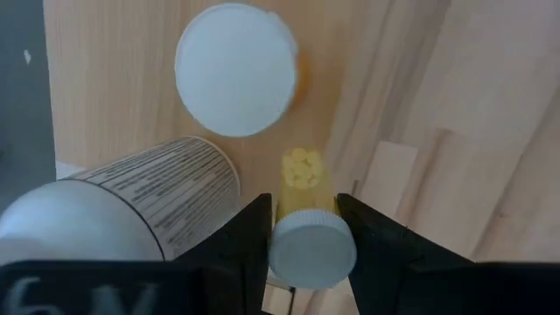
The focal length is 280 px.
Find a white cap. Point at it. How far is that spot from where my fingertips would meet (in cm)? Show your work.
Where the fingertips would meet: at (308, 209), depth ≈ 11.0 cm
White cap: at (311, 254), depth ≈ 8.1 cm
Forward = object depth - fingertip depth = 8.1 - 11.0 = -2.9 cm
Right of the fingertips ≈ -0.2 cm
Down from the fingertips ≈ 0.8 cm
Distance = sqrt(forward^2 + right^2 + down^2) = sqrt((-2.9)^2 + (-0.2)^2 + 0.8^2) = 3.0 cm
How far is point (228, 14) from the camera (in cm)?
8.6
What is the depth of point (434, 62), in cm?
26.6
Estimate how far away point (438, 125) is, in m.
0.282
